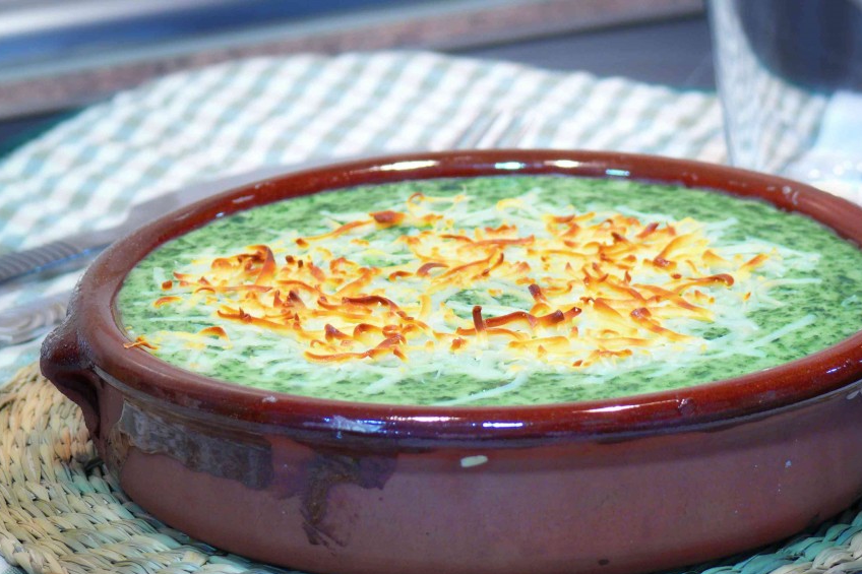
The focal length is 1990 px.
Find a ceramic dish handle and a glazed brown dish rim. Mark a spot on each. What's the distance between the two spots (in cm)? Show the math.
Ceramic dish handle: pixel (73, 370), depth ≈ 40.8 cm
Glazed brown dish rim: pixel (520, 419), depth ≈ 35.8 cm
Difference in the image plane ≈ 9.1 cm
Depth difference = 40.8 − 35.8 = 5.0 cm
Distance = √(difference in the image plane² + depth difference²) = √(9.1² + 5.0²) = 10.4 cm
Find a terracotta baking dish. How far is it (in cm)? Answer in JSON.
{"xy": [503, 457], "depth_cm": 36.2}
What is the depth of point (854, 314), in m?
0.426
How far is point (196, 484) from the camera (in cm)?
38.8
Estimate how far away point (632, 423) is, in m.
0.360
